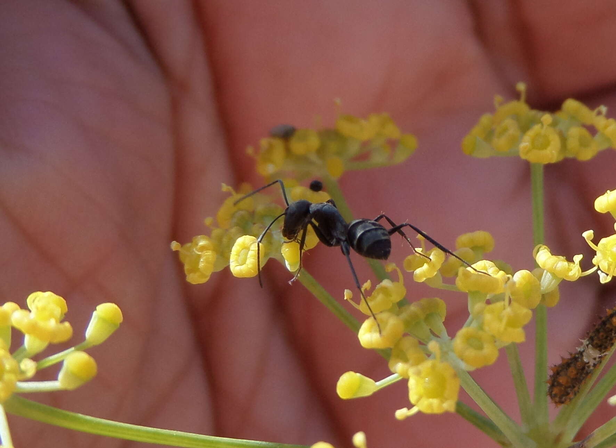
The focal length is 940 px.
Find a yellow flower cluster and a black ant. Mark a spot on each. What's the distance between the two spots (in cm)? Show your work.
Yellow flower cluster: pixel (427, 319), depth ≈ 4.4 cm
Black ant: pixel (339, 232), depth ≈ 5.4 cm
Offset across the image ≈ 0.5 cm
Depth offset = 5.4 - 4.4 = 1.0 cm
Straight-line distance = sqrt(offset across the image^2 + depth offset^2) = sqrt(0.5^2 + 1.0^2) = 1.1 cm
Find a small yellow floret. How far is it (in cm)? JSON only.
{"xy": [42, 321], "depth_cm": 4.1}
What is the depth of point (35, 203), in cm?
5.2
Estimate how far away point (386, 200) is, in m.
0.070
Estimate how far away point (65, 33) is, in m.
0.058
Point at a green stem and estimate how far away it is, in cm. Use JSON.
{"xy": [540, 309], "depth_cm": 4.9}
